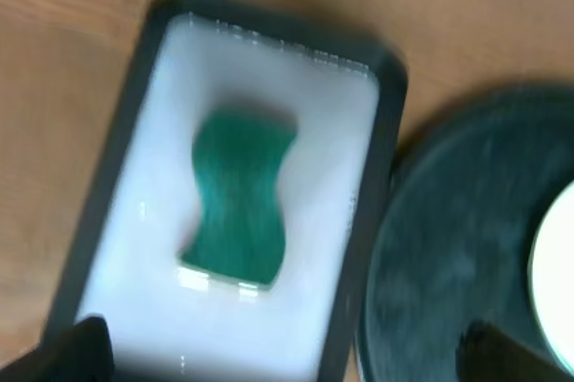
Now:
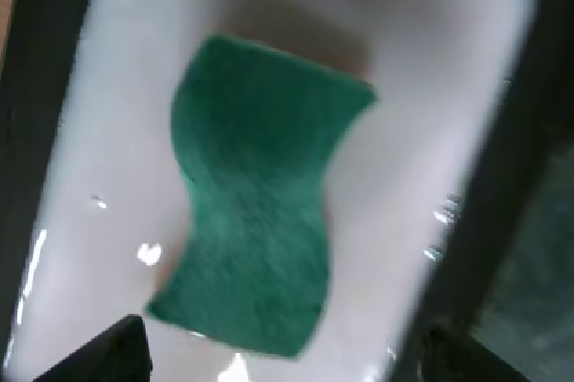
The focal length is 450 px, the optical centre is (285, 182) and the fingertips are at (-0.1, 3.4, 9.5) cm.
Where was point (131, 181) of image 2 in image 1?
[164, 192]
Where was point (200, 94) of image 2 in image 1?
[209, 139]
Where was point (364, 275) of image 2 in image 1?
[308, 245]
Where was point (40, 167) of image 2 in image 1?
[111, 186]
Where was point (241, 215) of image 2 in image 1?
[232, 203]
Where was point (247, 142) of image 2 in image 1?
[234, 162]
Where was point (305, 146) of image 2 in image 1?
[264, 162]
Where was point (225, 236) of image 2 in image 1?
[223, 215]
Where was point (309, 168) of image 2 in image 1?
[268, 174]
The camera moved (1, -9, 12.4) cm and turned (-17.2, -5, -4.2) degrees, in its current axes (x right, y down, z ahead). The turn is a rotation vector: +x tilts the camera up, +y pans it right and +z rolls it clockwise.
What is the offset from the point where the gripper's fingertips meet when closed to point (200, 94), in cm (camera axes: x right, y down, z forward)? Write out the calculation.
Same point in image 1: (209, 139)
Lens distortion: small
Corrected for the turn = (209, 139) rotated by (17.2, 5, 4.2) degrees = (254, -9)
Shift in y = -9 - 94 = -103 px
Pixels from centre = -9 - 182 = -191 px
Depth = (focal length * move down - pixels from centre * move ahead) / shift = (450 * (-9) - (-191) * 12.4) / (-103) = (-4050 - (-2368.4)) / (-103) = -1681.6 / (-103) = 16.3 cm
Right of the camera = (x - centre x) * depth / focal length = (200 - 285) * 16.3 / 450 = -3.1 cm
Down from the camera = (y - centre y) * depth / focal length = (94 - 182) * 16.3 / 450 = -3.2 cm
From the fingertips = (right, down, depth) - fingertips = (-3.1, -3.2, 16.3) - (-0.1, 3.4, 9.5) = (-3.0, -6.6, 6.8) cm
Would the fingertips close on that exact spot? no
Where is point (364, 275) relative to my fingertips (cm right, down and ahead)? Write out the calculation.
Same point in image 1: (308, 245)
Lens distortion: small
Corrected for the turn = (308, 245) rotated by (17.2, 5, 4.2) degrees = (348, 112)
Shift in y = 112 - 275 = -163 px
Pixels from centre = 112 - 182 = -70 px
Depth = (focal length * move down - pixels from centre * move ahead) / shift = (450 * (-9) - (-70) * 12.4) / (-163) = (-4050 - (-868)) / (-163) = -3182 / (-163) = 19.5 cm
Right of the camera = (x - centre x) * depth / focal length = (364 - 285) * 19.5 / 450 = 3.4 cm
Down from the camera = (y - centre y) * depth / focal length = (275 - 182) * 19.5 / 450 = 4.0 cm
From the fingertips = (right, down, depth) - fingertips = (3.4, 4.0, 19.5) - (-0.1, 3.4, 9.5) = (3.5, 0.6, 10.0) cm
Would the fingertips close on that exact spot? no
